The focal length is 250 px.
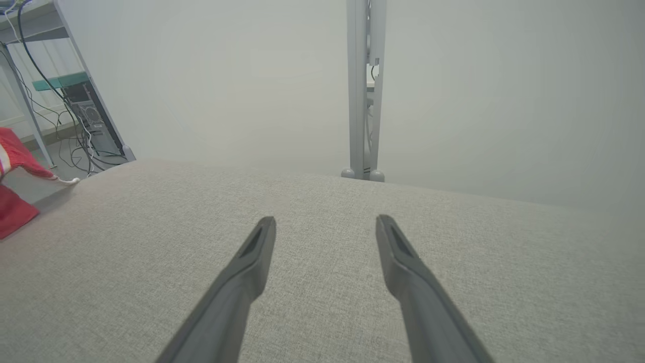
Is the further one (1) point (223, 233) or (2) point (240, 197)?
(2) point (240, 197)

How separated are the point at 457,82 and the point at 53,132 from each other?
7.146ft

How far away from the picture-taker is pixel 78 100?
1266 mm

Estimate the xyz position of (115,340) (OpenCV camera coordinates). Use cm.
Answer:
(-15.7, 10.5, 18.3)

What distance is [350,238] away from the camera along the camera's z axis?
0.256 meters

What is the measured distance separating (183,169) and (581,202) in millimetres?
827

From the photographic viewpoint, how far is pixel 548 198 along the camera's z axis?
531mm

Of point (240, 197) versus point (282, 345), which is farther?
point (240, 197)

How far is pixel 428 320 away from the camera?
6.3 centimetres

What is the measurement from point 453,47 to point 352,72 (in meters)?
0.204

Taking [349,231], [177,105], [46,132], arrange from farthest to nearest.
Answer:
[46,132], [177,105], [349,231]

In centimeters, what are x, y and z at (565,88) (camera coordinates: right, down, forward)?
(44.0, -20.5, 42.4)

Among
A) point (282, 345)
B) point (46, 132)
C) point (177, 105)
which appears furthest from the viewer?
point (46, 132)

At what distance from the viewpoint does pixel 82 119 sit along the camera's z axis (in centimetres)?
132.6

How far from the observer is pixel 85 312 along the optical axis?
0.205m

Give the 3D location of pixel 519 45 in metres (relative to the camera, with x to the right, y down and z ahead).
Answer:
(0.351, -0.278, 0.419)

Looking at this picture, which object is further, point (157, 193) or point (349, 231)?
point (157, 193)

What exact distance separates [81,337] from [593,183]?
2.679 ft

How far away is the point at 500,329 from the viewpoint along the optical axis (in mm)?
167

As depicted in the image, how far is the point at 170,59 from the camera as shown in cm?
72.1

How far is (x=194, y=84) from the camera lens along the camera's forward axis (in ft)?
2.428

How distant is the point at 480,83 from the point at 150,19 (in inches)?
33.74

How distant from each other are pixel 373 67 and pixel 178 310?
1.845 ft
